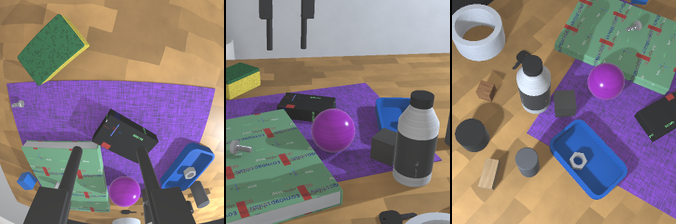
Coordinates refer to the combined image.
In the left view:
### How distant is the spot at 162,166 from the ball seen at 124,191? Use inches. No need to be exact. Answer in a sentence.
As the crow flies, the ball seen at 124,191 to the spot at 162,166 is 4 in.

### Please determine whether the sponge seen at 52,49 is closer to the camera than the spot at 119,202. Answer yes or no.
Yes.

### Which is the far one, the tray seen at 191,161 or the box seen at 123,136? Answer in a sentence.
Between the tray seen at 191,161 and the box seen at 123,136, the more distant from the lens is the tray.

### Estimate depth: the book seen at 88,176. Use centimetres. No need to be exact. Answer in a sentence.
The depth of the book seen at 88,176 is 27 cm.

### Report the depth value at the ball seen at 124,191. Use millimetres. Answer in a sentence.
The depth of the ball seen at 124,191 is 245 mm.

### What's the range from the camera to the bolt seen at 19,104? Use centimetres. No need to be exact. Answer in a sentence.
The bolt seen at 19,104 sits 22 cm from the camera.

